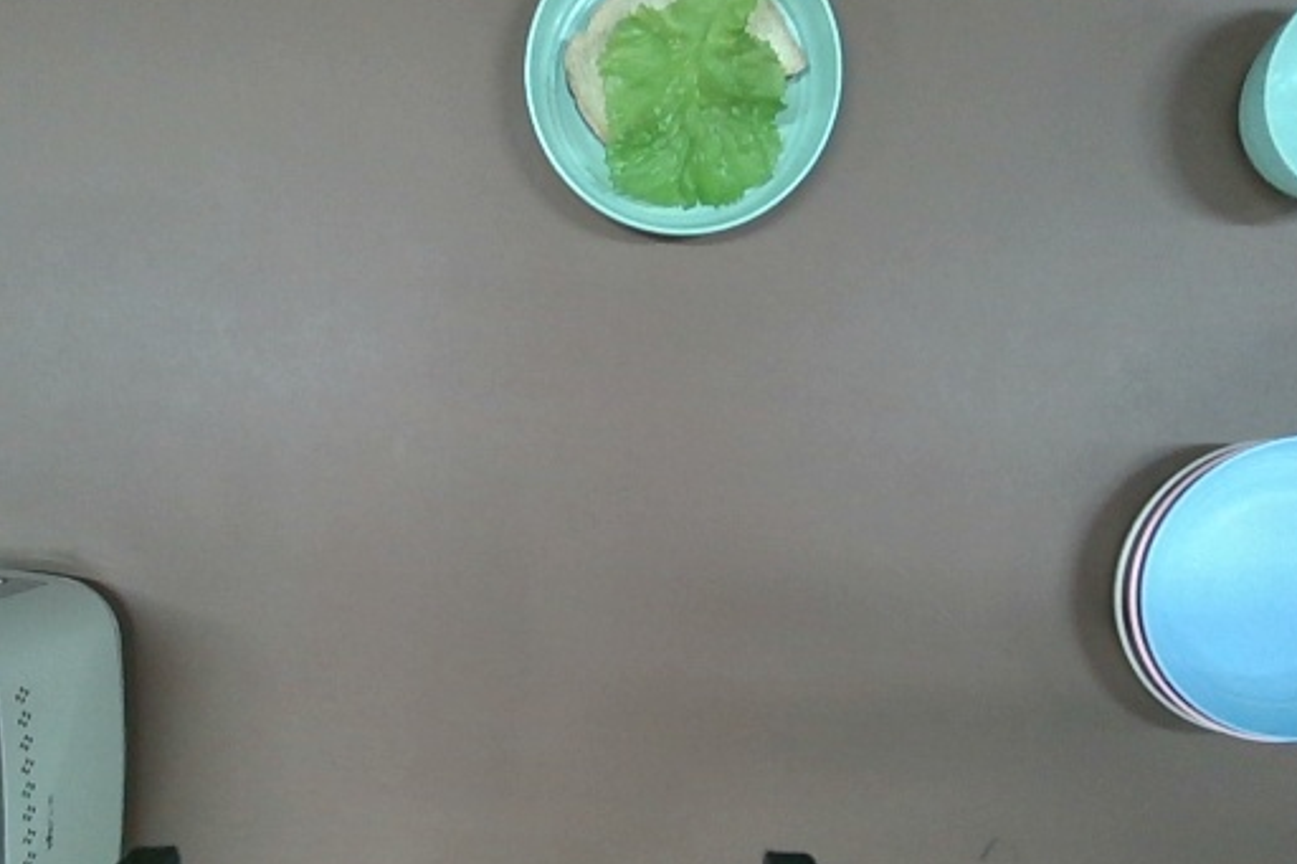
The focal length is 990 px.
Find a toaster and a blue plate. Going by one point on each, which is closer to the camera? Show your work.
Toaster: pixel (49, 746), depth ≈ 56.1 cm
Blue plate: pixel (1260, 589), depth ≈ 65.7 cm
Comparison: 56.1 < 65.7
Closer to the camera: toaster
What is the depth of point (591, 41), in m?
0.608
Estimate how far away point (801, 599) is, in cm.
66.8
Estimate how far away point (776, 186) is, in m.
0.627
